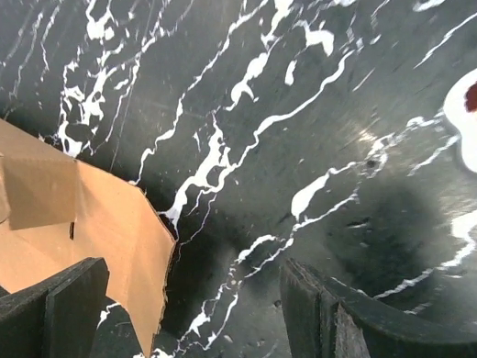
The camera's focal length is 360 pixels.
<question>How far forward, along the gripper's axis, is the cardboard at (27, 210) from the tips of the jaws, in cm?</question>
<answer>That'd be 5.1 cm.</answer>
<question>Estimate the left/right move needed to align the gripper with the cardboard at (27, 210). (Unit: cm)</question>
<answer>Approximately 9.2 cm left.</answer>
